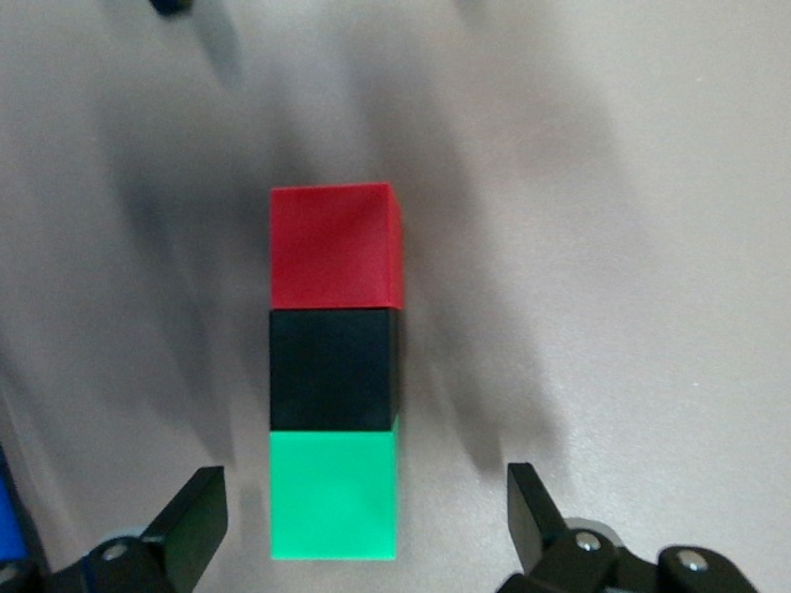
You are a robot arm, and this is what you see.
The planar move that aligns the end effector with the red cube at column 335, row 245 is 0.7 centimeters to the left and 7.8 centimeters up.
The planar move that aligns the end effector with the black cube at column 333, row 368 is 0.7 centimeters to the left and 4.4 centimeters up.
The left/right displacement of the green cube at column 333, row 492 relative to the tool tip is 0.7 centimeters to the left.
